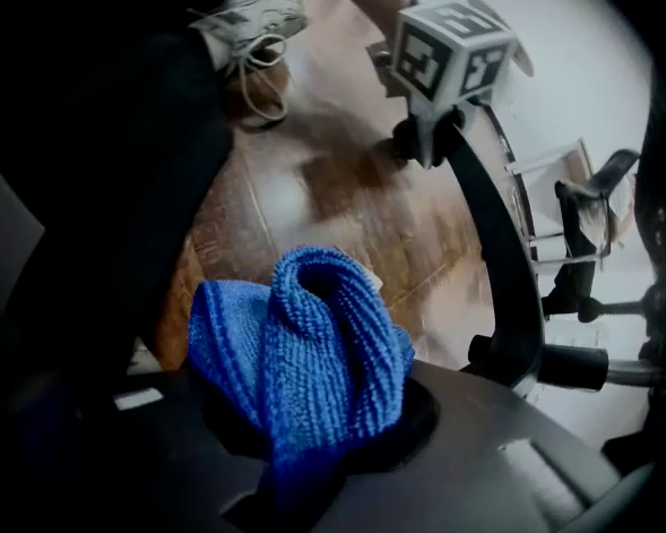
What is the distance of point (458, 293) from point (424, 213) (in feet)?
0.601

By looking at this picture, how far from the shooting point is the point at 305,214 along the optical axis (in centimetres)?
16.7

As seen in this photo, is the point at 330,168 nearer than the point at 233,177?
No

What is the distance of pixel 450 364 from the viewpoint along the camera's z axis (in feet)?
0.966

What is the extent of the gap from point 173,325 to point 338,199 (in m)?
0.206

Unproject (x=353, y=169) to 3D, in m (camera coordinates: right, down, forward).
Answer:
(0.026, -0.123, 0.196)

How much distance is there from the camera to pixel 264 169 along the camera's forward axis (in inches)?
5.83

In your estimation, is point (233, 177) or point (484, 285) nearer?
point (233, 177)

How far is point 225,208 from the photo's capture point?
0.434 feet

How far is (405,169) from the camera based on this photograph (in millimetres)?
244

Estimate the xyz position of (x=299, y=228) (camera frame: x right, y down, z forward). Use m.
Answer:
(-0.033, -0.038, 0.163)

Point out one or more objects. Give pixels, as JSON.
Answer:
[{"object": "laced shoe", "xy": [249, 16]}, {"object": "cloth", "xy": [306, 349]}]

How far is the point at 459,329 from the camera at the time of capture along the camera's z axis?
0.307 meters

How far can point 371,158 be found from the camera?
0.693ft

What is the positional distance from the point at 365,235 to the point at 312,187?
0.083 m

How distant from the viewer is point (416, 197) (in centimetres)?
25.1

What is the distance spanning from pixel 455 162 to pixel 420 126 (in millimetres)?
59

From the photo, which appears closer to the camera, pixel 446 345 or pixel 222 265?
pixel 222 265
